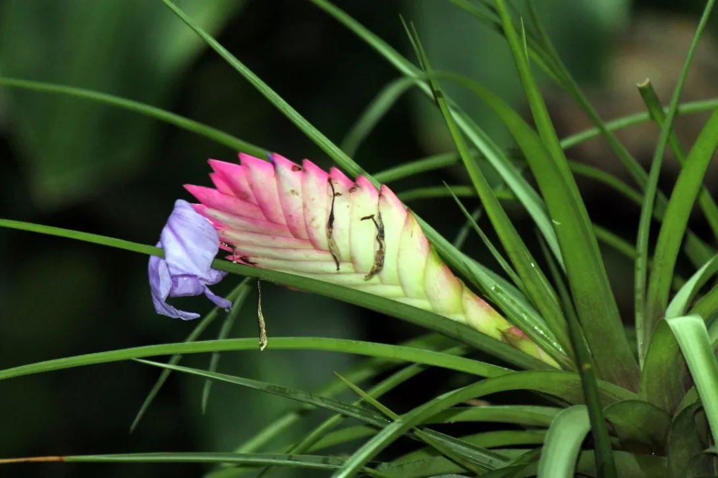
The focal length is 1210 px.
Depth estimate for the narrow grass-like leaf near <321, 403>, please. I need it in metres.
0.362 m
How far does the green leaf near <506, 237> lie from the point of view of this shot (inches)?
14.9 in
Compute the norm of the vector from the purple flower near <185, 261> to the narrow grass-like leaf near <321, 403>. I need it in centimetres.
6.1 cm
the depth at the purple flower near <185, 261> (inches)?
13.4 in
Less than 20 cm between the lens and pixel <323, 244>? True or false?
False
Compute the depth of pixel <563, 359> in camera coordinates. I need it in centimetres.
37.9 cm
